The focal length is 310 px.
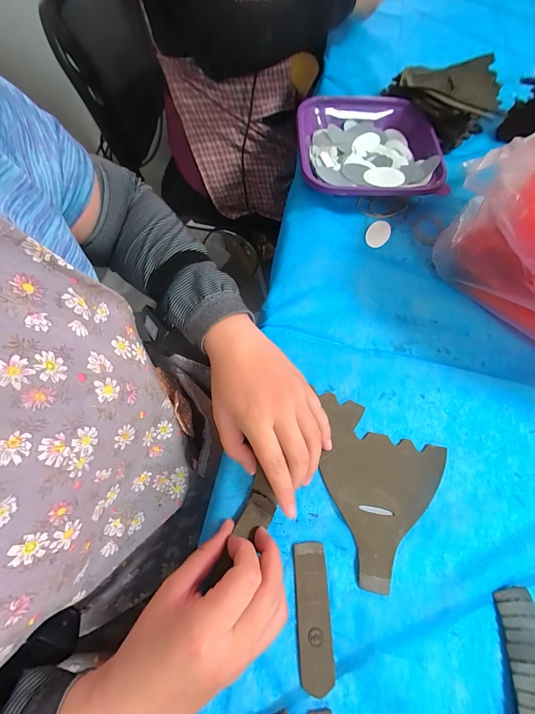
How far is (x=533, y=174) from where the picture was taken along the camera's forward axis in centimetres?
25.0

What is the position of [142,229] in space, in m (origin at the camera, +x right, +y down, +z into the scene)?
(-0.132, -0.135, 0.319)

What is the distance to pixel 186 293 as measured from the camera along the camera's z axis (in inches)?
11.66

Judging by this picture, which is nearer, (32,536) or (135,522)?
(32,536)

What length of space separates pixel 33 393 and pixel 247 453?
0.545 ft

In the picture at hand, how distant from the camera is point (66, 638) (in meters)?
0.259

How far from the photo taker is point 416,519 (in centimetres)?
27.2

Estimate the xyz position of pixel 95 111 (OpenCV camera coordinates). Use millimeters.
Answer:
(-347, -497, 605)

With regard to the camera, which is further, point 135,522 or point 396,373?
point 396,373

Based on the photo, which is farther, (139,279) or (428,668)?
(139,279)

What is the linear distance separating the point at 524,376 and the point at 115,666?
0.435 m

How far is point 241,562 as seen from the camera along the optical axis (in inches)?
8.55

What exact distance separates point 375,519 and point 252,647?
0.133m

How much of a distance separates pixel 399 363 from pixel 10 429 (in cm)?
32.8

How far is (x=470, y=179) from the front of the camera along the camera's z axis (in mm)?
307

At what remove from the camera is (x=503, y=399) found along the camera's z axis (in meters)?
0.322

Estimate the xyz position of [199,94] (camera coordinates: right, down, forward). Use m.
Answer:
(-0.137, -0.535, 0.610)

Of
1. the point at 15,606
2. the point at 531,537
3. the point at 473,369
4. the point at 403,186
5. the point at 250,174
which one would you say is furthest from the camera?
the point at 250,174

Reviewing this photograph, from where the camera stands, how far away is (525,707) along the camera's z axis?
0.227 m

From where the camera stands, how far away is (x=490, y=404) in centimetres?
31.9

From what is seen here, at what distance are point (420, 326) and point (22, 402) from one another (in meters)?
0.365

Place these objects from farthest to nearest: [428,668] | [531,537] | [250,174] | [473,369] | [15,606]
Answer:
1. [250,174]
2. [473,369]
3. [531,537]
4. [428,668]
5. [15,606]

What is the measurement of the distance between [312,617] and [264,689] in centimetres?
5.7
